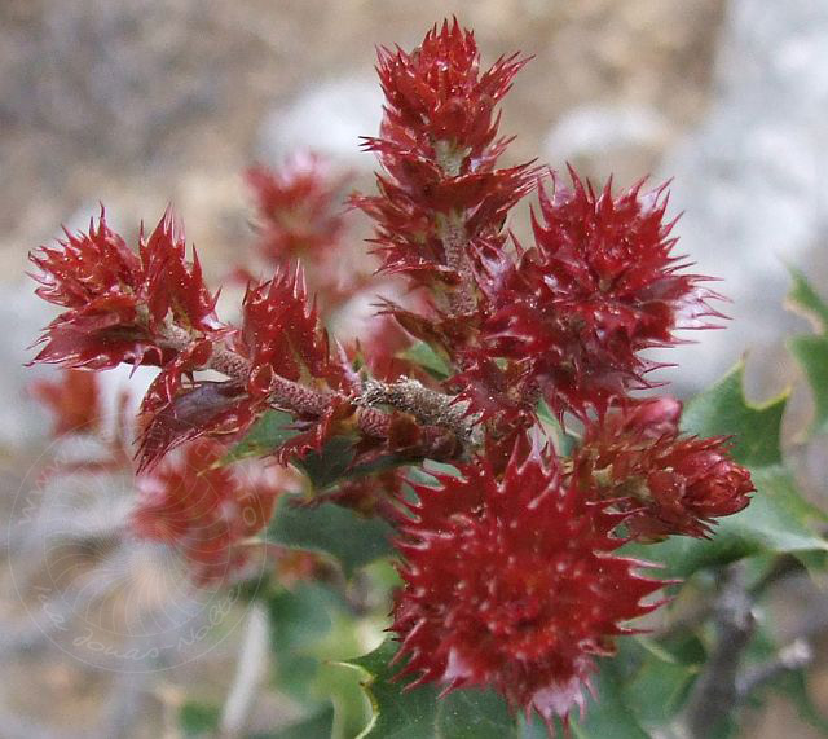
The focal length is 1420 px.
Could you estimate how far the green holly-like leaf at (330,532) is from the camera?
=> 16.4 cm.
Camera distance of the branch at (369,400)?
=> 13.4 cm.
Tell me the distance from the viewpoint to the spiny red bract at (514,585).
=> 12.1 cm.
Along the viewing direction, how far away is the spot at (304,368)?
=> 13.5 cm.
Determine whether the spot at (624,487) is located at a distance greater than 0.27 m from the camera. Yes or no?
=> No.
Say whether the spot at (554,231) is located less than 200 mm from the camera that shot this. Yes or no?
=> Yes.
